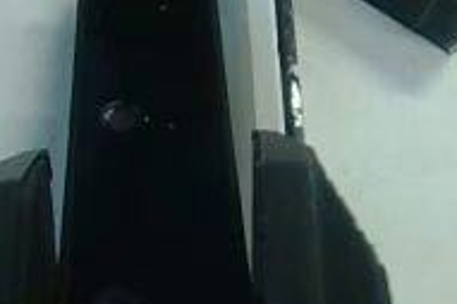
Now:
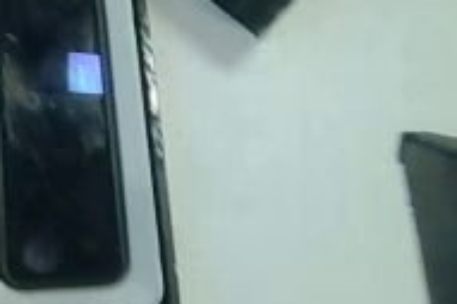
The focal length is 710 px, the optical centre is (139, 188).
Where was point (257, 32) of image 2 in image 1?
[447, 48]
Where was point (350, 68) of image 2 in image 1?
out of view
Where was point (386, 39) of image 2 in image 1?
out of view
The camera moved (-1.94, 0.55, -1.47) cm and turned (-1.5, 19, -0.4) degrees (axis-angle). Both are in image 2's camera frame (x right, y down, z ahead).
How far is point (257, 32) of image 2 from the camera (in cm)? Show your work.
In image 1: (447, 48)
Lens distortion: small
With the camera's turn undone = (447, 48) rotated by (1.5, -19, 0.4) degrees = (196, 42)
Shift in x = 196 - 257 = -61 px
Pixels from centre = 196 - 139 = 57 px
Depth = (focal length * move right - pixels from centre * move ahead) / shift = (710 * (-1.94) - 57 * (-1.47)) / (-61) = (-1377.4 - (-83.79)) / (-61) = -1293.61 / (-61) = 21.2 cm
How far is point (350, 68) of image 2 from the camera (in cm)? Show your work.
In image 1: out of view, so can't triangulate
Depth ≈ 21.3 cm
